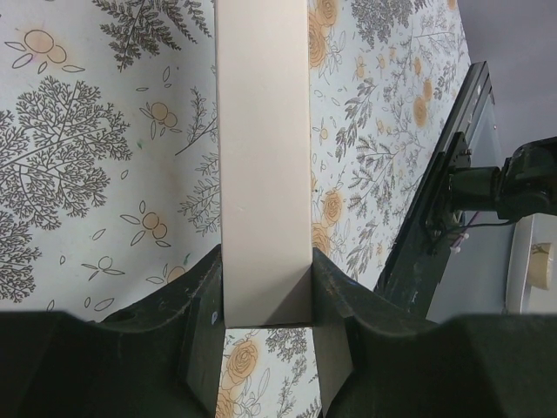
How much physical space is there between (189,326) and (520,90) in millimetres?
767

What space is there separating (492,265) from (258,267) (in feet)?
2.453

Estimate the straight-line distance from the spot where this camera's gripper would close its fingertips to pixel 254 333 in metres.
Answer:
0.116

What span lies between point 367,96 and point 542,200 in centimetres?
24.5

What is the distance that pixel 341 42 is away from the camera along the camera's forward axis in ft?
1.010

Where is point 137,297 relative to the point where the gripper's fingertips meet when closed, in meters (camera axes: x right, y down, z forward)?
(-0.071, 0.028, 0.033)

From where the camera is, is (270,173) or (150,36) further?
(150,36)

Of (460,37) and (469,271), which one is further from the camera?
(469,271)

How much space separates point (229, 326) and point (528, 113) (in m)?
0.765

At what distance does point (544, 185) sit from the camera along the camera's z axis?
387 millimetres

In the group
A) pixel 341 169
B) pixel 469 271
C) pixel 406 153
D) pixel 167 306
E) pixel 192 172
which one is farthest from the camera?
pixel 469 271

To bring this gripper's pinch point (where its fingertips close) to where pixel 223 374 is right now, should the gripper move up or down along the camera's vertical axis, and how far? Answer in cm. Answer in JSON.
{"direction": "down", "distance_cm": 8.9}

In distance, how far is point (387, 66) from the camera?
36.9 cm

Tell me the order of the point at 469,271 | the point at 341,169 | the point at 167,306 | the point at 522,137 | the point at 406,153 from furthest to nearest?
the point at 522,137 > the point at 469,271 > the point at 406,153 > the point at 341,169 > the point at 167,306

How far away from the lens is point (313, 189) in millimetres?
284

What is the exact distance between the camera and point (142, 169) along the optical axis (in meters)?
0.183

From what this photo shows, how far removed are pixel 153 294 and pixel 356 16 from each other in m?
0.332

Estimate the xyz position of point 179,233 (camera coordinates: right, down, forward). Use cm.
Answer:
(-5.4, 1.3, 19.9)

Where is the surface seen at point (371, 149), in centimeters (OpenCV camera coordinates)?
(10.1, -6.4, 34.8)

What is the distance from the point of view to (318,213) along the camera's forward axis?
28.9 cm

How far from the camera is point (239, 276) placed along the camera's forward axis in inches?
4.70

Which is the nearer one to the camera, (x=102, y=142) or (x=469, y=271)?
(x=102, y=142)

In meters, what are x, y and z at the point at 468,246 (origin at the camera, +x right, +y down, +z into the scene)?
(0.340, 0.060, 0.584)

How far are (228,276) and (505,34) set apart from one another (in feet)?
2.232

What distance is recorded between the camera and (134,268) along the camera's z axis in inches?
7.14

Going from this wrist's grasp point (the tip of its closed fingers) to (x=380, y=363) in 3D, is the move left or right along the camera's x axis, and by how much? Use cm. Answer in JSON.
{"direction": "right", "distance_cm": 1.8}

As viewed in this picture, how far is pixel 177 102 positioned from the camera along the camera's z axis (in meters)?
0.196
